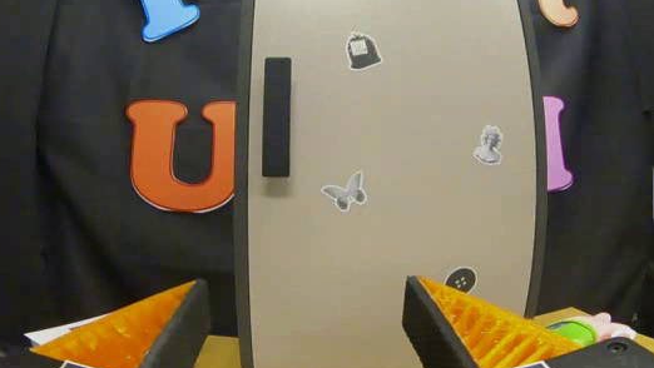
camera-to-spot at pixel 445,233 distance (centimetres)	46.6
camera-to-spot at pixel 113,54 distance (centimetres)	87.4
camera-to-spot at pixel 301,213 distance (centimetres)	46.1
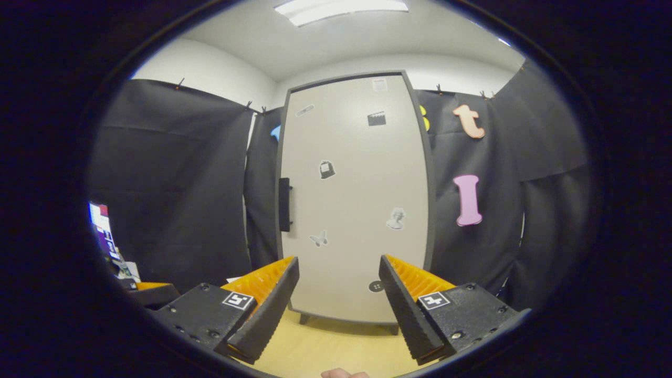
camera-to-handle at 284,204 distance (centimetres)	40.3
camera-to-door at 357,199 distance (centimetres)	35.7
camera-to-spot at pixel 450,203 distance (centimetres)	73.7
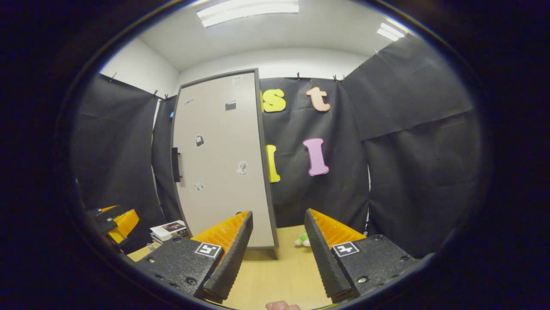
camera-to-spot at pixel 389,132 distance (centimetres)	65.6
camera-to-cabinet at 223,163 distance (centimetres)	42.5
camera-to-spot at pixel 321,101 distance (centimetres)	101.5
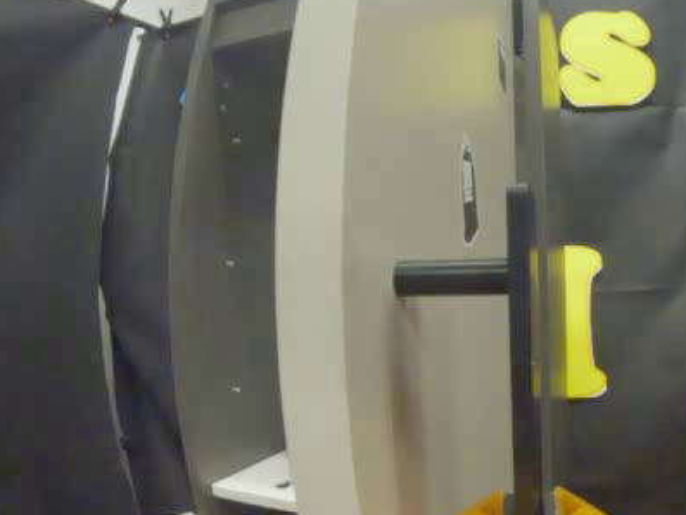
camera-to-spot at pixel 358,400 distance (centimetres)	10.1
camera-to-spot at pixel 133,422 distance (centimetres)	121.7
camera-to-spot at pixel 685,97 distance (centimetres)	84.1
